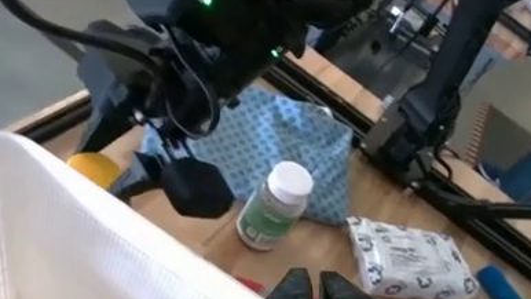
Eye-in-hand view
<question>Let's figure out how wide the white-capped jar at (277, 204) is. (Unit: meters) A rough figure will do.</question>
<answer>0.06 m.</answer>
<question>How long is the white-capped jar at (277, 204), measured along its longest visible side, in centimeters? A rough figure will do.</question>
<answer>12 cm.</answer>
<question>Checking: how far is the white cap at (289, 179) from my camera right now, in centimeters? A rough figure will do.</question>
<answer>50 cm.</answer>
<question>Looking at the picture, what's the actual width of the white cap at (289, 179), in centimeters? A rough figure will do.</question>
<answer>5 cm.</answer>
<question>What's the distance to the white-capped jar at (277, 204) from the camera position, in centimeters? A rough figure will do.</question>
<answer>50 cm.</answer>
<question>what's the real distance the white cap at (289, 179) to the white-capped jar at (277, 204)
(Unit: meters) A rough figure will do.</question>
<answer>0.03 m.</answer>
